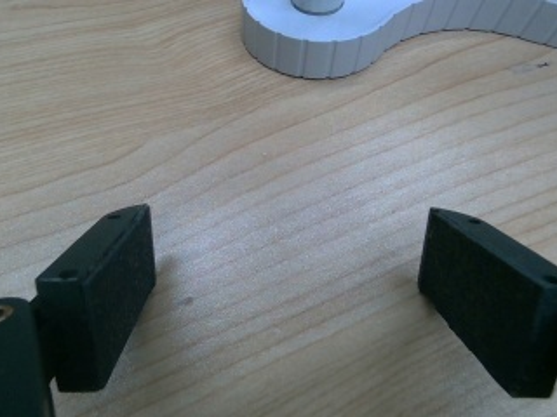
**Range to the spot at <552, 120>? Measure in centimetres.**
14.2 centimetres

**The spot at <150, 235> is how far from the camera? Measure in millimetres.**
88 millimetres

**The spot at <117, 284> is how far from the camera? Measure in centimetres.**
6.8 centimetres

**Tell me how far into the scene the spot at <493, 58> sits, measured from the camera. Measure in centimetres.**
15.7 centimetres

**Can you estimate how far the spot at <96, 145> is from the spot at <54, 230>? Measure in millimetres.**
33 millimetres

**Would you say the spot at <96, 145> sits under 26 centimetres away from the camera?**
yes

